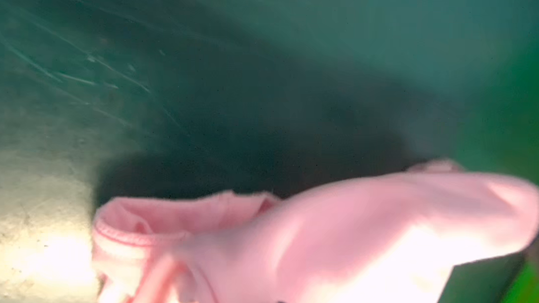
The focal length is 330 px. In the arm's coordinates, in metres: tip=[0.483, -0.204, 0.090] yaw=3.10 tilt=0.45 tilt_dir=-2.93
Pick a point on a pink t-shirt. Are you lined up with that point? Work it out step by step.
Pink t-shirt: pixel (353, 252)
Spot straight below the gripper: (231, 288)
Gap right in the image ≈ 0.065 m
Gap up in the image ≈ -0.025 m (measured in the arm's xy plane; from this camera angle, the point appears above the landing spot)
Image right, in the arm's axes = (cos(yaw), sin(yaw)) = (cos(3.10), sin(3.10)) = (-0.999, 0.042)
Image up, in the arm's axes = (-sin(yaw), cos(yaw)) = (-0.042, -0.999)
Move = gap right × image right + gap up × image up = 0.065 × (-0.999, 0.042) + (-0.025) × (-0.042, -0.999) = (-0.064, 0.028) m
New position = tip + move = (0.483, -0.204) + (-0.064, 0.028) = (0.419, -0.176) m
Distance to move = √((-0.064)² + 0.028²) = 0.070 m
Lined up (within 0.02 m)? 0.070 ≥ 0.02, so no
